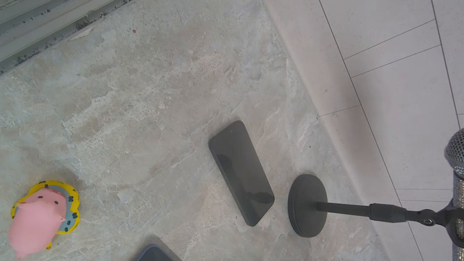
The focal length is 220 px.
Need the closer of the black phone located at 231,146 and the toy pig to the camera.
the toy pig
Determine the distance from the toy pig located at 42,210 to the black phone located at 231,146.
22.3 cm
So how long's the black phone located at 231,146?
14.2 cm
